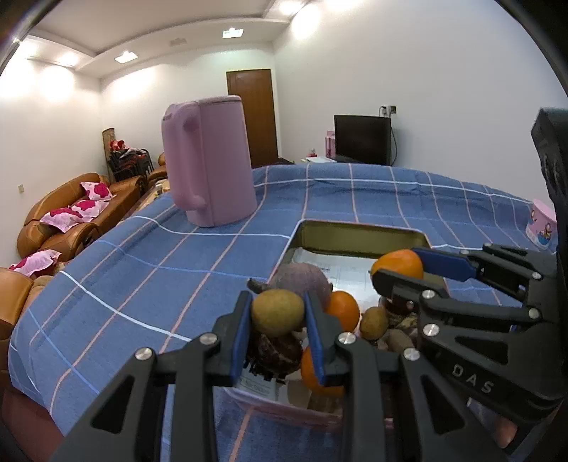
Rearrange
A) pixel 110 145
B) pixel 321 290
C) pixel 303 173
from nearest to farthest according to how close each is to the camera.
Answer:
pixel 321 290 < pixel 303 173 < pixel 110 145

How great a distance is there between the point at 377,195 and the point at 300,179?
160mm

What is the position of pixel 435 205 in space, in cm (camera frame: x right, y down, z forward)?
(31.4, -7.5, 34.5)

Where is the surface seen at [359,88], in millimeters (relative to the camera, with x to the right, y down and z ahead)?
(776, -1475, 1577)

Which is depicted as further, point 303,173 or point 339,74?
point 339,74

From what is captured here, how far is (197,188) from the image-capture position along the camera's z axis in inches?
12.68

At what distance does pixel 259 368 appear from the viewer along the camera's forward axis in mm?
135

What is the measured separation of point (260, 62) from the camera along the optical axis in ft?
10.41

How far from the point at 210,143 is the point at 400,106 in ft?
5.45

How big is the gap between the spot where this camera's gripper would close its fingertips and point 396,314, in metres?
0.10

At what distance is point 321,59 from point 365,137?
1425 mm

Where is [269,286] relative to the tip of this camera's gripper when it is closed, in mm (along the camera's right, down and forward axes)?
(-5, -5, 15)

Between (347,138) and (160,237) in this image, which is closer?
(160,237)

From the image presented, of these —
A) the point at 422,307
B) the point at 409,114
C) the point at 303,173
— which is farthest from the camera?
the point at 409,114

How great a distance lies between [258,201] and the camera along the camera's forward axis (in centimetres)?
43.6

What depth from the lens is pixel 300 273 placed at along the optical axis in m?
0.14

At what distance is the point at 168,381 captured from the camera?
0.208ft

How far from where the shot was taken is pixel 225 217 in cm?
35.8

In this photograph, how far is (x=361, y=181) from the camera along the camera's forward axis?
0.39 meters

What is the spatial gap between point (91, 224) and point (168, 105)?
9.540ft

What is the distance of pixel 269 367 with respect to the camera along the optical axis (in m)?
0.12

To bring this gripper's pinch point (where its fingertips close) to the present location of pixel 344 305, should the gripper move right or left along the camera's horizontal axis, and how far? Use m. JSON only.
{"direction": "right", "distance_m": 0.051}

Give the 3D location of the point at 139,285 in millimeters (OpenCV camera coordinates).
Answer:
(-175, 53, 231)

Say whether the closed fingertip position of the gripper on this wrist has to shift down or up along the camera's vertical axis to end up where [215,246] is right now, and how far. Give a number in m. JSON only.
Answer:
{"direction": "up", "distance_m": 0.031}

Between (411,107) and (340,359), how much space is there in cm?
175.1

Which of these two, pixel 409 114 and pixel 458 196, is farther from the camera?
pixel 409 114

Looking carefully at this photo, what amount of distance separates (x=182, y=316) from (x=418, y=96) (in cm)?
175.6
